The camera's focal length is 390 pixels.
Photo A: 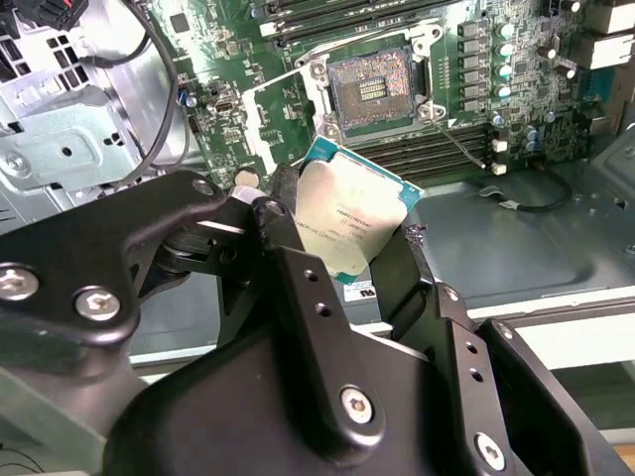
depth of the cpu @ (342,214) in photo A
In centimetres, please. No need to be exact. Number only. 15
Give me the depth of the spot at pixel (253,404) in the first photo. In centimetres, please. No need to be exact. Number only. 6
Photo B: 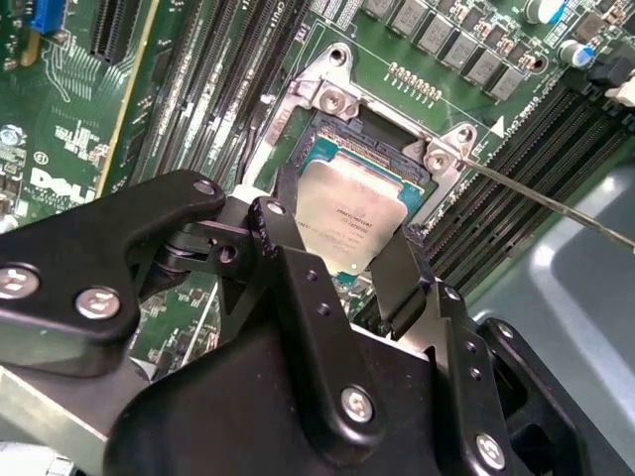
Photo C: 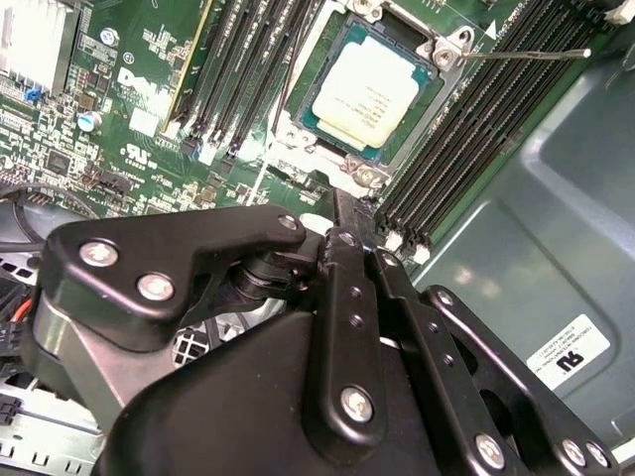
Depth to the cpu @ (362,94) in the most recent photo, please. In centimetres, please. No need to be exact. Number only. 19
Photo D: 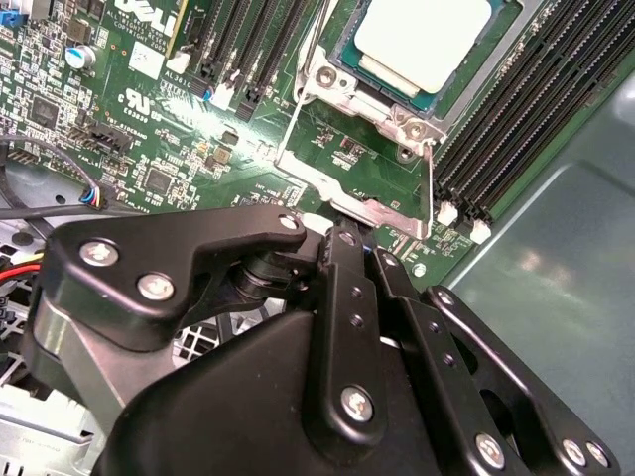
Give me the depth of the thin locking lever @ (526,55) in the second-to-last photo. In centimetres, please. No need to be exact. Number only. 15
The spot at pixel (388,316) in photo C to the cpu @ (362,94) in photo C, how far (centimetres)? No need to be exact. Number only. 13
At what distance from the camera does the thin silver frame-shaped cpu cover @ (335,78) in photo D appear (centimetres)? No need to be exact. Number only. 17
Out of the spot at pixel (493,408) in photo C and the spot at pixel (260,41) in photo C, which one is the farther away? spot at pixel (260,41) in photo C
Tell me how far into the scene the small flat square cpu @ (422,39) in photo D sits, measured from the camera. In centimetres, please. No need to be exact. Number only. 16
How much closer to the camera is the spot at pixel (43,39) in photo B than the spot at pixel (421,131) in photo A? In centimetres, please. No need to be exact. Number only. 18
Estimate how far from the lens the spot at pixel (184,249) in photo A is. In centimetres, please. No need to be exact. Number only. 10
